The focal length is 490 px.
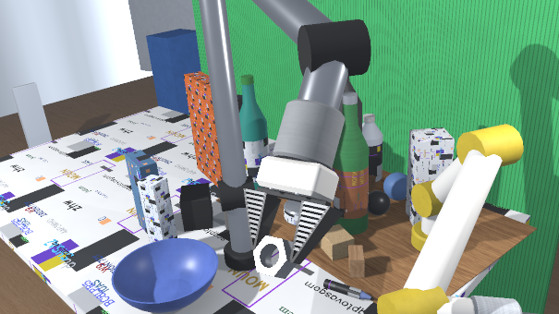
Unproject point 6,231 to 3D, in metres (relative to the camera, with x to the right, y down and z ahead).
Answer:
(-0.660, 0.179, 1.150)

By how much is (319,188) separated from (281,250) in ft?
0.240

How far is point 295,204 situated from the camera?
110.8cm

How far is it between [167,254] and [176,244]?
2.7 cm

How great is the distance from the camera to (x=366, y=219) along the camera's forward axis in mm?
1047

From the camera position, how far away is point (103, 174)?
1.417 m

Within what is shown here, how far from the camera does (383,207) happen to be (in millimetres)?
1079

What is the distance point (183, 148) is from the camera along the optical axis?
61.45 inches

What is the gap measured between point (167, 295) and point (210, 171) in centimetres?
47.4

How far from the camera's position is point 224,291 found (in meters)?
0.902

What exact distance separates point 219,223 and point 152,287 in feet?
0.811

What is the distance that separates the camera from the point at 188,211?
3.544ft

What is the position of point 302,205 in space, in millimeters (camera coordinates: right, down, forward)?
(23, 48, 484)

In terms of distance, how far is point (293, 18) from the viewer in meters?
0.562

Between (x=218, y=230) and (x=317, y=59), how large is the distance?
2.200ft

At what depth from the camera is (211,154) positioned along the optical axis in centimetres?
126.9

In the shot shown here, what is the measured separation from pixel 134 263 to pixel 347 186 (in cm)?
45.0

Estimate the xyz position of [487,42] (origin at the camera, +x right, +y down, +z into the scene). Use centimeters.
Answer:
(52.9, -29.0, 125.9)
